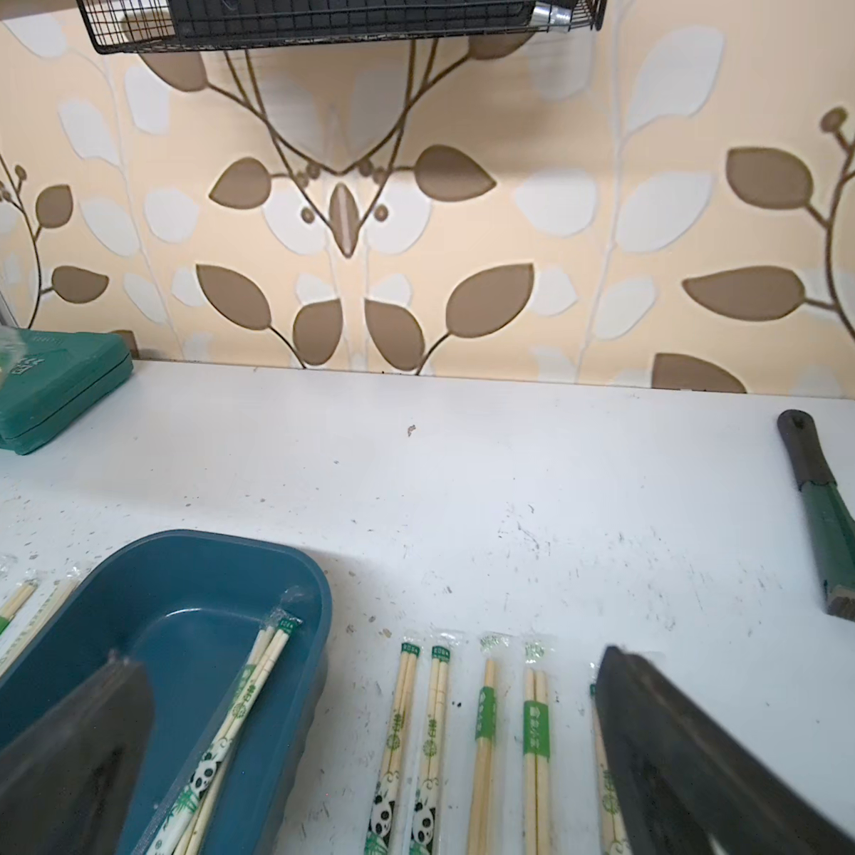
Test item: indicate whether the dark teal plastic tray at x=174, y=600 is located left or right of the gripper. Easy: left.
Give the along-axis distance from the fingertip plane to the dark teal plastic tray at x=174, y=600. Use inches. The dark teal plastic tray at x=174, y=600: 8 inches.
